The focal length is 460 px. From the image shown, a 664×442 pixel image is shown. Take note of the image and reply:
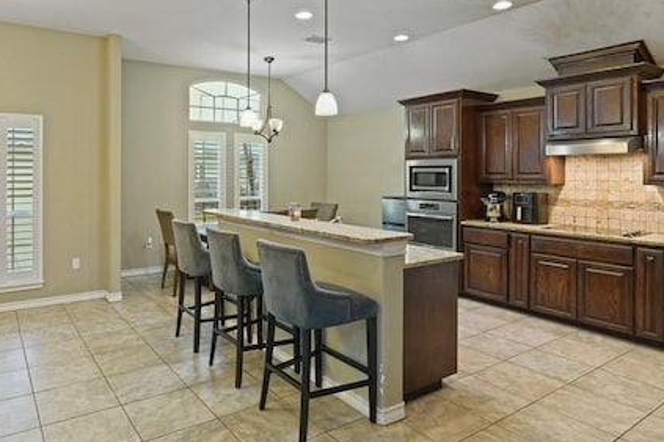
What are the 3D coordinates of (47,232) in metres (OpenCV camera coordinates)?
(-3.18, 0.14, 4.76)

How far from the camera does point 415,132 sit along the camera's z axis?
243 inches

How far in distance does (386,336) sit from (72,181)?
13.2 ft

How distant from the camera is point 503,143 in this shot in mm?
5696

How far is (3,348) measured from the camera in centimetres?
363

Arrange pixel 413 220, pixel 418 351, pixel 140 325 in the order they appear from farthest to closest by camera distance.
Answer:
pixel 413 220
pixel 140 325
pixel 418 351

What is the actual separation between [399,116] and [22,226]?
210 inches

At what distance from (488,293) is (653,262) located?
63.5 inches

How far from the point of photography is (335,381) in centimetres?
327

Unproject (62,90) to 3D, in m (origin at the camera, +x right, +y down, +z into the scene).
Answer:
(-3.07, -1.49, 4.74)

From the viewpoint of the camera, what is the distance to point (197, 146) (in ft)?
22.0

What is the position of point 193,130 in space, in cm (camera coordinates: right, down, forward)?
(-211, -137, 666)

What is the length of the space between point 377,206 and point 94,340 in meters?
4.78

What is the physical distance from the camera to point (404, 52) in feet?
19.1

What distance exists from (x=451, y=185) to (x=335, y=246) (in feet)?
10.1

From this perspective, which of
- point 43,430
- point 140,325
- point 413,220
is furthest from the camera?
point 413,220

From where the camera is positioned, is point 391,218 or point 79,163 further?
point 391,218

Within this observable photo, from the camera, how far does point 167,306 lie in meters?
4.97

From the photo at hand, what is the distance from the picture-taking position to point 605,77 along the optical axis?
465 cm

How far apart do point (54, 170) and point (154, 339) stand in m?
2.36

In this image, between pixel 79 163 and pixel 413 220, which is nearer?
pixel 79 163

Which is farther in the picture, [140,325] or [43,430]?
[140,325]

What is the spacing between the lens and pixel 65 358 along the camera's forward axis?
11.6ft
